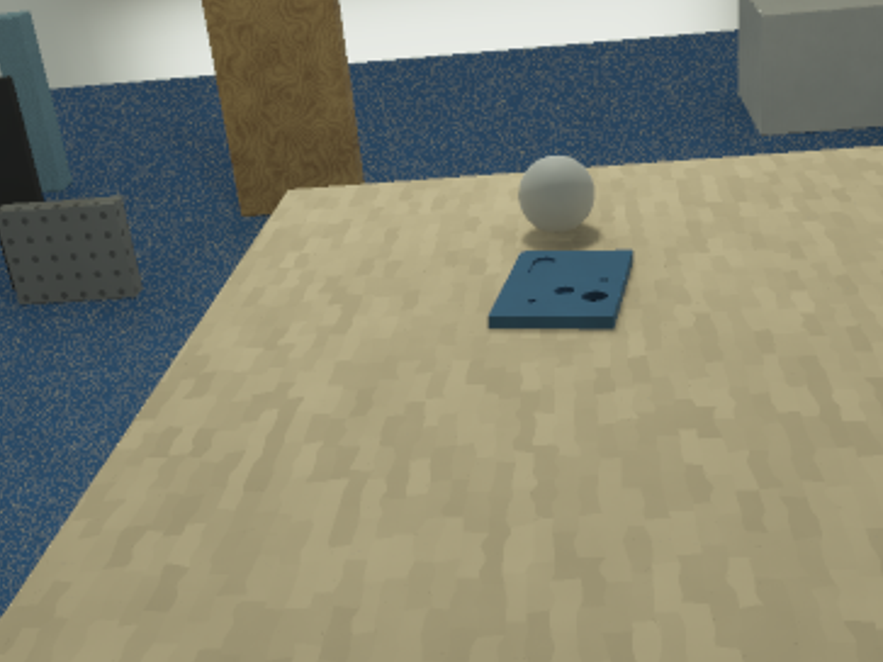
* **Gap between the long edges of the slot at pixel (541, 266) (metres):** 0.020
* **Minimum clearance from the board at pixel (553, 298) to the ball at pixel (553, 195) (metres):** 0.051
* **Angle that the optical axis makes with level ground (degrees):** 23
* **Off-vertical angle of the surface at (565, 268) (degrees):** 89
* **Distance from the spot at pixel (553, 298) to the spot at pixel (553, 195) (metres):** 0.164
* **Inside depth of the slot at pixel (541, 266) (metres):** 0.003
